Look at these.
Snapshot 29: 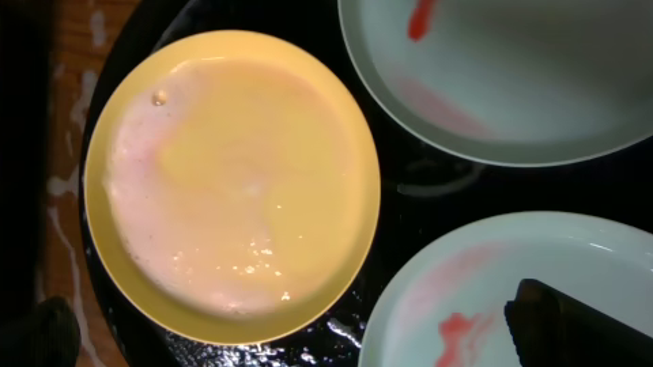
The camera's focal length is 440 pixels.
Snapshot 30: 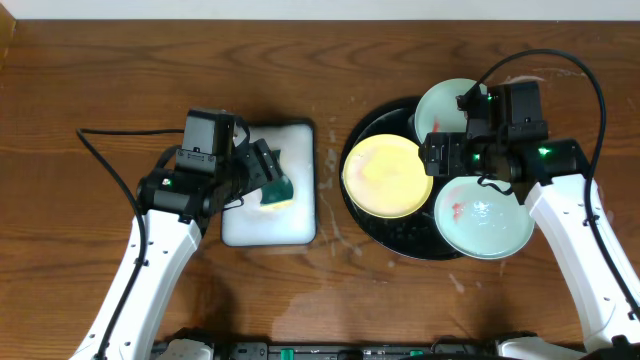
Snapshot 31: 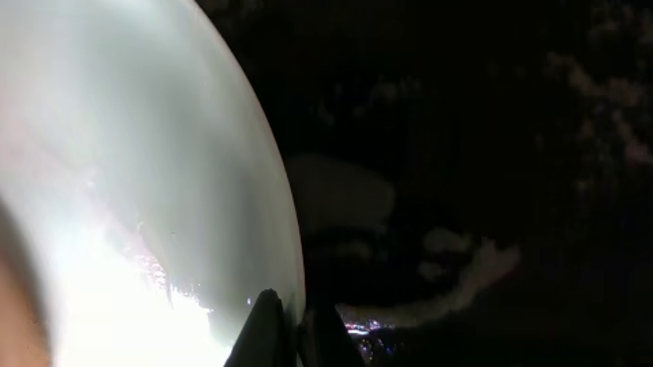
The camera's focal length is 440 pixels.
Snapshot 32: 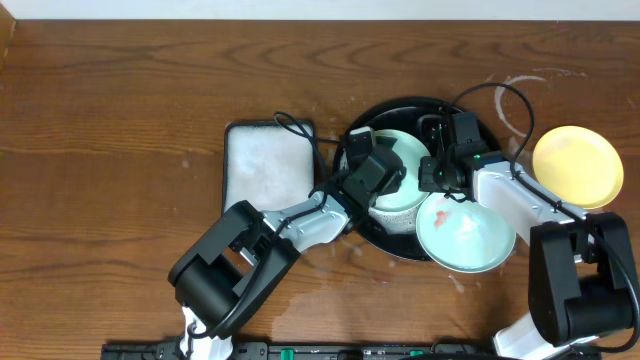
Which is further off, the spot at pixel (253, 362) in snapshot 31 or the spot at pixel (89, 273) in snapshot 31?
spot at pixel (89, 273) in snapshot 31
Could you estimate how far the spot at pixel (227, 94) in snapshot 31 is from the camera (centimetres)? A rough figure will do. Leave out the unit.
9
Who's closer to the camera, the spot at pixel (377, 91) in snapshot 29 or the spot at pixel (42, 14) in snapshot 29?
spot at pixel (377, 91) in snapshot 29
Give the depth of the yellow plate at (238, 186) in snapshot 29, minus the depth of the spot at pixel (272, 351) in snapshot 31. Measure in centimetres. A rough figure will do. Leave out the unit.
20
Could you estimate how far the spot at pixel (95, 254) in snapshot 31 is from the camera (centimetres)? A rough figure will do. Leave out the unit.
11
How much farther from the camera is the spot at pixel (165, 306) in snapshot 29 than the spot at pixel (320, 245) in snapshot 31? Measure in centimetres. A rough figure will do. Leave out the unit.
17
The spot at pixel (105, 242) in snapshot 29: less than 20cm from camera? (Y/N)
N
